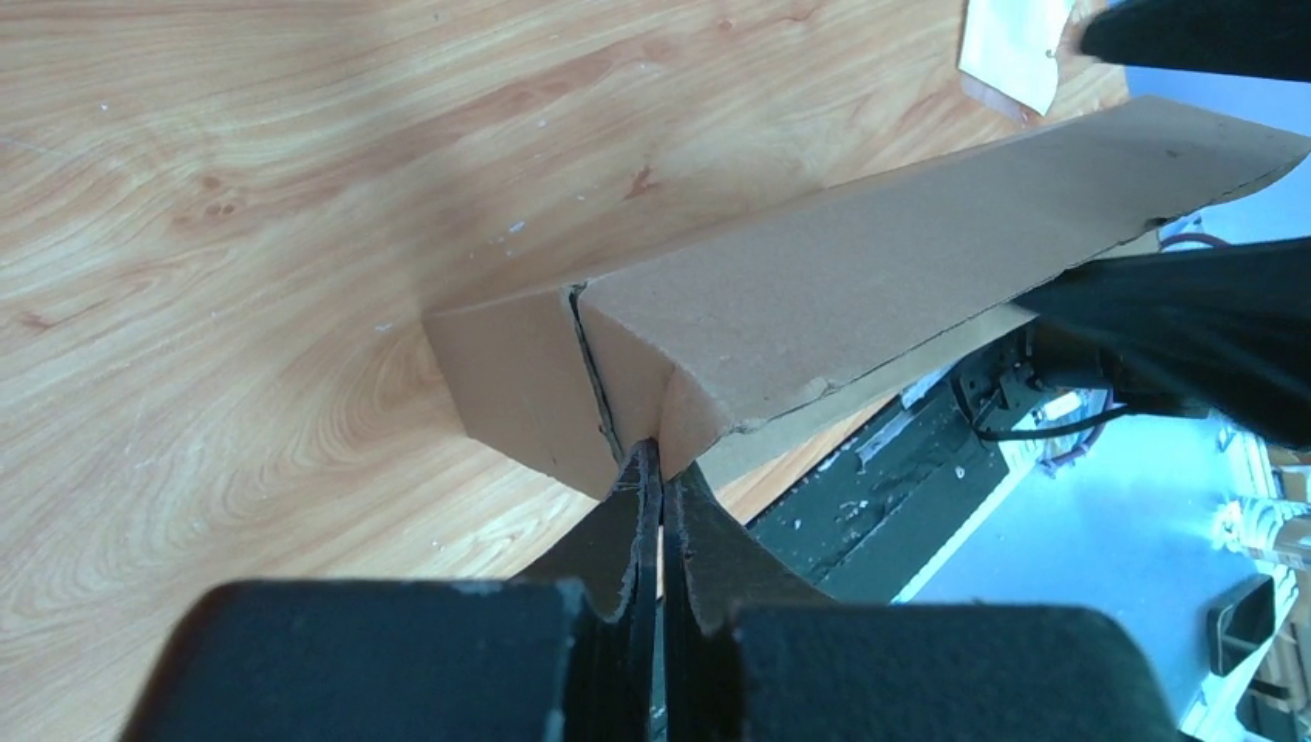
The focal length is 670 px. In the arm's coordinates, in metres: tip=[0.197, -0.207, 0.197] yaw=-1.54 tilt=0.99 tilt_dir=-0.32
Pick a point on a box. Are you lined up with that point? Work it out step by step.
Box: pixel (711, 348)
Where the gripper would land if it went straight down: (573, 437)
Gap right in the image ≈ -0.001 m
Gap up in the image ≈ 0.023 m
Image right, in the arm's axes = (cos(yaw), sin(yaw)) = (cos(-1.54), sin(-1.54)) = (0.031, -1.000)
Image up, in the arm's axes = (-sin(yaw), cos(yaw)) = (1.000, 0.031)
Move = gap right × image right + gap up × image up = -0.001 × (0.031, -1.000) + 0.023 × (1.000, 0.031) = (0.023, 0.002) m
New position = tip + move = (0.197, -0.207) + (0.023, 0.002) = (0.220, -0.205) m
Distance to move = √(0.023² + 0.002²) = 0.023 m
Lined up (within 0.02 m)? 0.023 ≥ 0.02, so no
